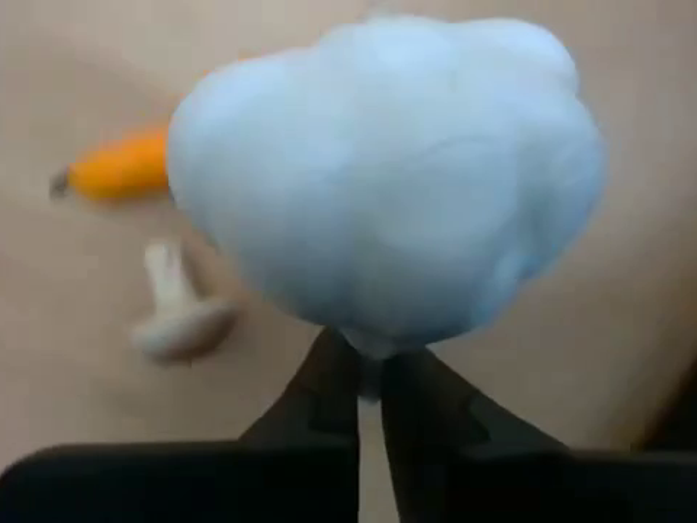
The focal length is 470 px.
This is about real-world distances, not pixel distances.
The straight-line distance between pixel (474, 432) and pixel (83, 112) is 132 mm.
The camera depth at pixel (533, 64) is 80 mm.
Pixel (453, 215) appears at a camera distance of 69 mm.
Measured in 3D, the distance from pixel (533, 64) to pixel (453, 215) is 32 mm.
